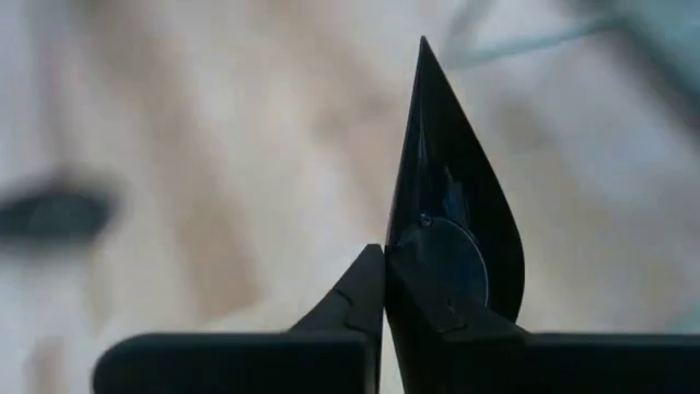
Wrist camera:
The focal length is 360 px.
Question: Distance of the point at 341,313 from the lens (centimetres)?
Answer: Roughly 6.5 centimetres

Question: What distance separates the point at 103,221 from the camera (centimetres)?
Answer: Roughly 23.0 centimetres

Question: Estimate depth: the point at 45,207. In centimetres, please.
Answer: Roughly 22.8 centimetres

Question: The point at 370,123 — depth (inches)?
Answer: Roughly 11.4 inches

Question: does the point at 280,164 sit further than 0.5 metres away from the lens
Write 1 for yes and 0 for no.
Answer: 0

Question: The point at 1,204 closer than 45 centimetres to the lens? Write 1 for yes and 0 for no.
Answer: 1

